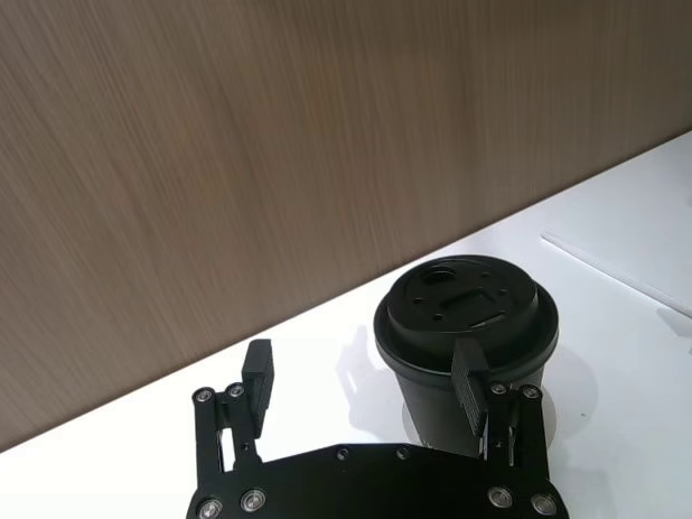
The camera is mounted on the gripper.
How far apart, point to point, are the cup at (x=466, y=316) and the surface at (x=423, y=31)? Answer in m.

About 0.282m apart.

For this photo, is the surface at (x=259, y=196) or the cup at (x=466, y=316) closer to the camera?

Pretty sure it's the cup at (x=466, y=316).

Figure out whether the surface at (x=225, y=77) or the surface at (x=609, y=40) is nearer the camera.

Pretty sure it's the surface at (x=225, y=77).

